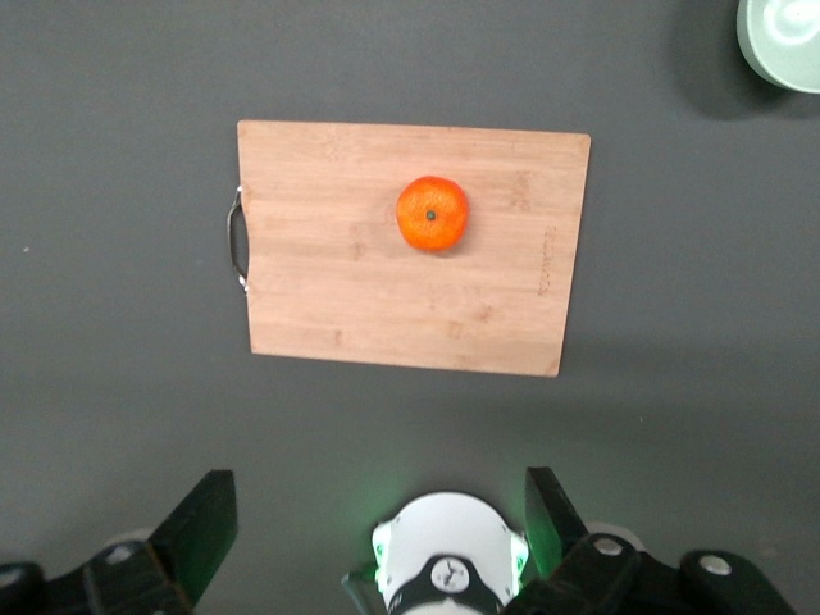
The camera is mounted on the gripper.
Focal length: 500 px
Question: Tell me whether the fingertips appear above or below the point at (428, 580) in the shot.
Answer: above

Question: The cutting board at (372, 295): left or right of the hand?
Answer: left

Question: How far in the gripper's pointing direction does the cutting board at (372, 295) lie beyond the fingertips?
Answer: 349 mm

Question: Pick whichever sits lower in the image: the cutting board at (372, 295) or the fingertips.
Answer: the fingertips

